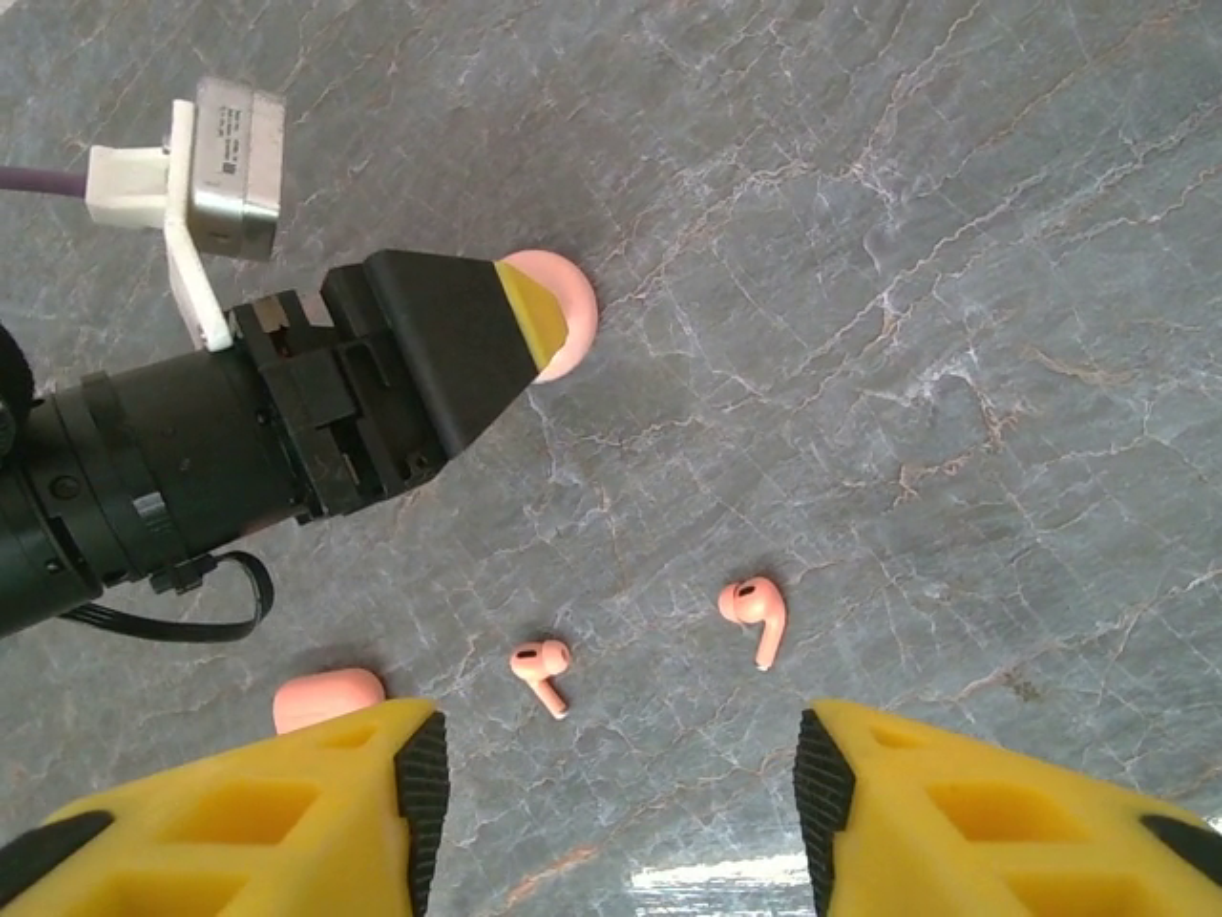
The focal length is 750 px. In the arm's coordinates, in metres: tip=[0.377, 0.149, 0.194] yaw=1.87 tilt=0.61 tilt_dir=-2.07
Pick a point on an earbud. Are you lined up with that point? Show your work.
Earbud: at (745, 602)
Spot straight below the gripper: (850, 540)
Error right in the image: about -0.033 m
Error up in the image: about -0.022 m
Image right, in the arm's axes = (cos(yaw), sin(yaw)) = (cos(1.87), sin(1.87)) = (-0.295, 0.956)
Image up, in the arm's axes = (-sin(yaw), cos(yaw)) = (-0.956, -0.295)
Move = error right * image right + error up * image up = -0.033 * (-0.295, 0.956) + (-0.022) * (-0.956, -0.295) = (0.031, -0.025) m
Target = tip + move = (0.377, 0.149) + (0.031, -0.025) = (0.408, 0.124) m
Distance to move = sqrt(0.031^2 + (-0.025)^2) = 0.040 m
Lined up (within 0.02 m)? 0.040 >= 0.02, so no
